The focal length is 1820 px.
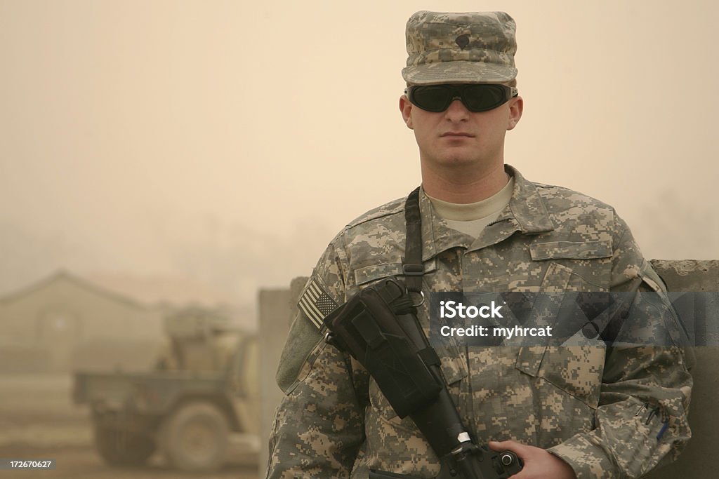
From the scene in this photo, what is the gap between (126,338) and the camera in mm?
48656

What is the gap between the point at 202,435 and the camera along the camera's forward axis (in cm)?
2330

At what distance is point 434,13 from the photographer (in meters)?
4.95

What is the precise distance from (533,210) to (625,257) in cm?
31

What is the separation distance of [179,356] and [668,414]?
1877 centimetres

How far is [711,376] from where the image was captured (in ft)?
17.9

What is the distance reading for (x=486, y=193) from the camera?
4.93 m

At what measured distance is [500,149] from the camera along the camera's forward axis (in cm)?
485

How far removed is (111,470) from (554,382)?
2324cm

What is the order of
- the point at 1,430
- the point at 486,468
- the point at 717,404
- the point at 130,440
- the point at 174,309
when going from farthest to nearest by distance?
1. the point at 174,309
2. the point at 1,430
3. the point at 130,440
4. the point at 717,404
5. the point at 486,468

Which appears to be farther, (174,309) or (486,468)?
(174,309)

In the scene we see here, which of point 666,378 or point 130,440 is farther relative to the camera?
point 130,440

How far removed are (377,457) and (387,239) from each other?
0.62 meters

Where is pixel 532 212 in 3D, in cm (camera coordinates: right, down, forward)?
(46, -7, 484)

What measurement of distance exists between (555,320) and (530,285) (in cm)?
11

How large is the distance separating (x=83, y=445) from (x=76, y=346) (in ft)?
25.0

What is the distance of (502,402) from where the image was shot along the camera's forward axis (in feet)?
14.8

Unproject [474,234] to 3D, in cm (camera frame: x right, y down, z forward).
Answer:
(31, -1, 485)

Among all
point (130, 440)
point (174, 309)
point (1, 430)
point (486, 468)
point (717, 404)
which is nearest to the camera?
point (486, 468)

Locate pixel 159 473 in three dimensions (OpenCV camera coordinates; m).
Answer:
(-2.81, 3.29, 25.58)

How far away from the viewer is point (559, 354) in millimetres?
4586

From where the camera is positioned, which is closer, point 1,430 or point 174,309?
point 1,430

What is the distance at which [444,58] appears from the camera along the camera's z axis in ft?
15.8
